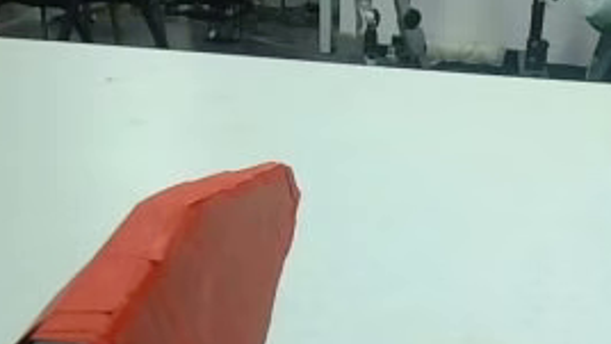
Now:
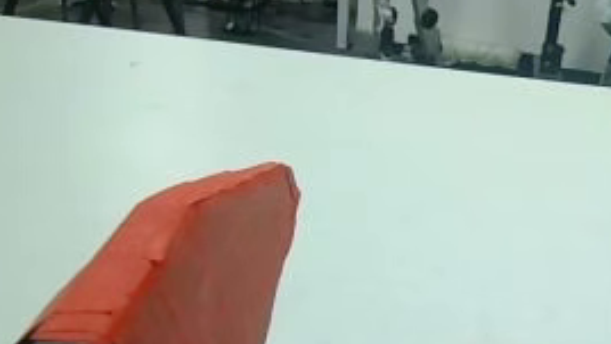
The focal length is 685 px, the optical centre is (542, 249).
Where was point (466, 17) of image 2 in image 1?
[449, 16]
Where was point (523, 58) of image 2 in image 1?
[508, 54]
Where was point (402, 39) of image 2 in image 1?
[386, 41]
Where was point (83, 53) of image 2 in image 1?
[64, 69]
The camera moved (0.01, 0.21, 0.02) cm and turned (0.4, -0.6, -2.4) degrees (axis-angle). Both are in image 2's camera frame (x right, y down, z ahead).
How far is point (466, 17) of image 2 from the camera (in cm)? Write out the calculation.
Match in image 1: (449, 16)
Lens distortion: small
With the camera's turn undone = (449, 16) rotated by (-0.4, 0.6, 2.4) degrees = (466, 18)
Shift in y = 18 - 17 = 1 px, too small to triangulate
Depth ≈ 300.1 cm
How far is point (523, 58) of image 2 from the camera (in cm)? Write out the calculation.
Match in image 1: (508, 54)
Lens distortion: small
With the camera's turn undone = (508, 54) rotated by (-0.4, 0.6, 2.4) degrees = (523, 58)
Shift in x = 523 - 523 = 0 px, too small to triangulate
Depth ≈ 302.3 cm
